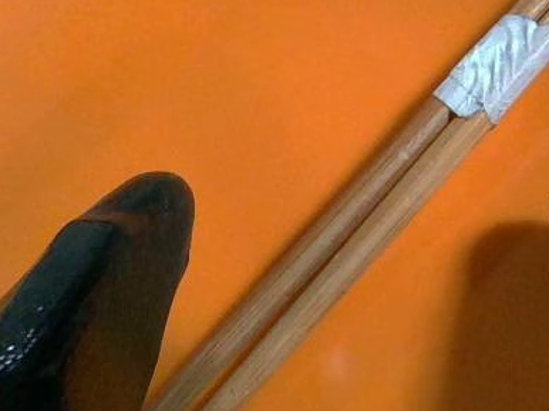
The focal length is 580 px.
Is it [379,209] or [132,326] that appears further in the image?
[379,209]

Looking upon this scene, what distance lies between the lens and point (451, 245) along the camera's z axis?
109 millimetres

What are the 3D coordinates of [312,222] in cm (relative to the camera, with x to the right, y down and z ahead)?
(0.8, 0.4, 12.3)

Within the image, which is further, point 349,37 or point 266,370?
point 349,37

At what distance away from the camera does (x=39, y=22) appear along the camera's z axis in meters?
0.19

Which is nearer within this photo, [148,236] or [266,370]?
[148,236]

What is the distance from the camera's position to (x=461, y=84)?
0.360 ft

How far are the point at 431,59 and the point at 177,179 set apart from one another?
64 millimetres

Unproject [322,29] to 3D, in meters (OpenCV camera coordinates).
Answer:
(0.012, -0.045, 0.145)

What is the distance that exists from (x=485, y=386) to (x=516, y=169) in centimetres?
4.1

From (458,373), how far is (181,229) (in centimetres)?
5.3

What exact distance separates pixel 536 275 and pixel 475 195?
0.02m

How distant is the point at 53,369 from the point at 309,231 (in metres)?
0.06

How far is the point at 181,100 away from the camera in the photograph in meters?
0.16

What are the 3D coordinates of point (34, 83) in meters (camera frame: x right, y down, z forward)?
(-0.074, -0.038, 0.183)

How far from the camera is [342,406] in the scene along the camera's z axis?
0.344 feet

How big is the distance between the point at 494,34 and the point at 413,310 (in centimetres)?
5.7

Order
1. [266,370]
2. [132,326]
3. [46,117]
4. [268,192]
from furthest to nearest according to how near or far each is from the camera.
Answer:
[46,117] → [268,192] → [266,370] → [132,326]

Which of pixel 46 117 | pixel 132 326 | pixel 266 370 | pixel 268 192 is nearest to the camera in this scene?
pixel 132 326

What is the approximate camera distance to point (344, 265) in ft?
0.35

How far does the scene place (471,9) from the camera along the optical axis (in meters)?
0.13

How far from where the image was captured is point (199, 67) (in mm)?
158

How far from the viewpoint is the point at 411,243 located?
113mm
